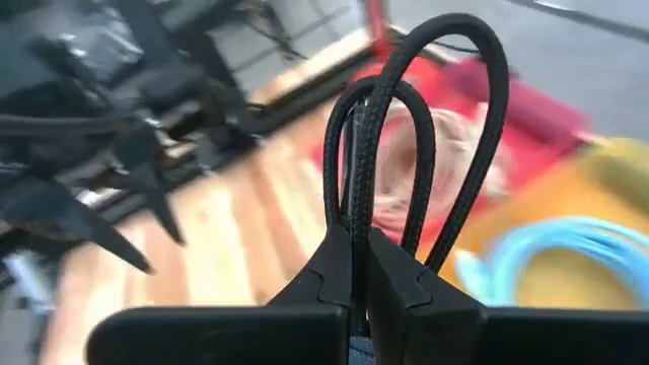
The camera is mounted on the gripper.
Q1. Nearer to camera: pixel column 400, row 141, or pixel column 328, row 90?
A1. Pixel column 400, row 141

